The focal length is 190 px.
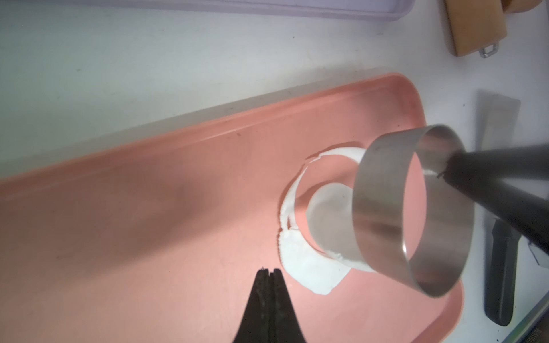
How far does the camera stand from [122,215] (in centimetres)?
12.9

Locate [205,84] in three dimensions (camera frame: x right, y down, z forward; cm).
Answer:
(-5.1, -6.0, 14.5)

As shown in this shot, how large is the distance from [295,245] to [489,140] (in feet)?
0.94

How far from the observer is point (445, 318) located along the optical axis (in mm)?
218

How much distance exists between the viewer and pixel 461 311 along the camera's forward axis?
0.21 meters

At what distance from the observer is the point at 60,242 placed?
0.12 m

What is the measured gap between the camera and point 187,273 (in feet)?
0.46

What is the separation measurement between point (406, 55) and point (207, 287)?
28.1 centimetres

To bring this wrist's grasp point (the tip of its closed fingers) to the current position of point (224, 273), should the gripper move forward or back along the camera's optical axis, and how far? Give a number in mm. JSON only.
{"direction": "forward", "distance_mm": 52}

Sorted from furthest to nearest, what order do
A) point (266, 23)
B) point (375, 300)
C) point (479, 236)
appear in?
point (479, 236) → point (375, 300) → point (266, 23)

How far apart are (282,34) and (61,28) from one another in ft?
0.49

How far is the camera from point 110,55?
12.8 centimetres

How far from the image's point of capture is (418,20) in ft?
0.69

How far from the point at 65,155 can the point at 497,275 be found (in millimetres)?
454

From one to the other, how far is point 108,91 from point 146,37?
0.142 ft

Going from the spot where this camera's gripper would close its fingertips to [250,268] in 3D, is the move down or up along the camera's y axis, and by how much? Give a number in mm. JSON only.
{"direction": "down", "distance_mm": 24}

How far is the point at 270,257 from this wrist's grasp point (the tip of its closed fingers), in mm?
66

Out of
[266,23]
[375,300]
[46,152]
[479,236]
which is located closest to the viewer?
[46,152]

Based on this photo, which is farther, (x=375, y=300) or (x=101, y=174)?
(x=375, y=300)

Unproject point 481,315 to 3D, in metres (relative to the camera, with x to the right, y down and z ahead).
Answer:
(0.262, 0.171, 0.240)

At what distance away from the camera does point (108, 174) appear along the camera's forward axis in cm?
12.6

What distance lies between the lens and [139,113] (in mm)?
133

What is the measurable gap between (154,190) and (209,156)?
1.69 inches

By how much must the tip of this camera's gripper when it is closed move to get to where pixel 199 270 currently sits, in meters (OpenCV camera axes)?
(-0.055, 0.020, 0.047)

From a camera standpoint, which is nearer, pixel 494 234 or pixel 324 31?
pixel 324 31

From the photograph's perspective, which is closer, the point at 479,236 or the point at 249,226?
the point at 249,226

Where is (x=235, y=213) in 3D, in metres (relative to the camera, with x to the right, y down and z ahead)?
(-0.029, 0.033, 0.150)
